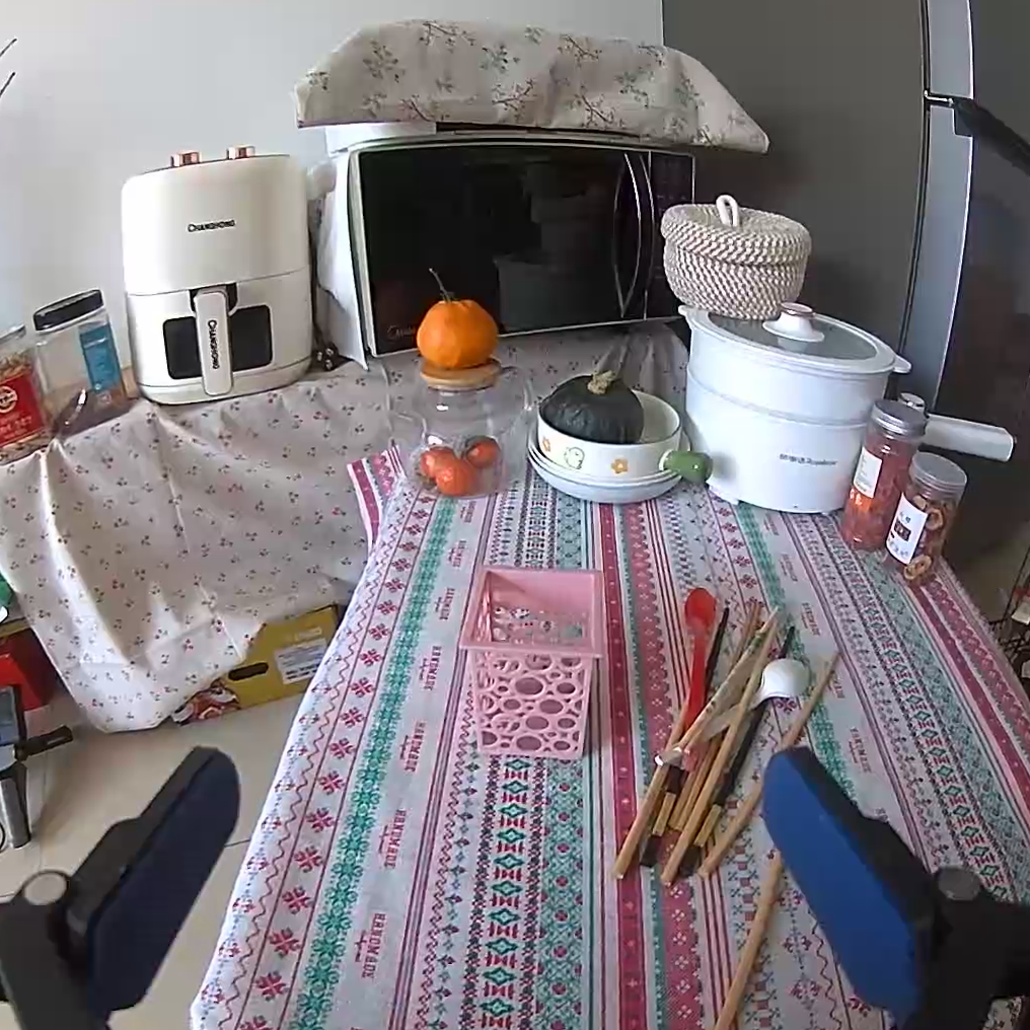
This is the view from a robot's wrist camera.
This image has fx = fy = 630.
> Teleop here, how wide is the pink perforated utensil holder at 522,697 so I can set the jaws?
Somewhere near 6.9 centimetres.
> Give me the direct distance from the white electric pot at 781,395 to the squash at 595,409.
roughly 18.0 centimetres
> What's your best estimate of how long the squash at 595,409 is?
I'd say 10.2 centimetres.
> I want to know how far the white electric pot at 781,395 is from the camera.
Approximately 51.7 centimetres.
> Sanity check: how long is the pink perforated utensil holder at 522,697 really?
It measures roughly 11.7 centimetres.
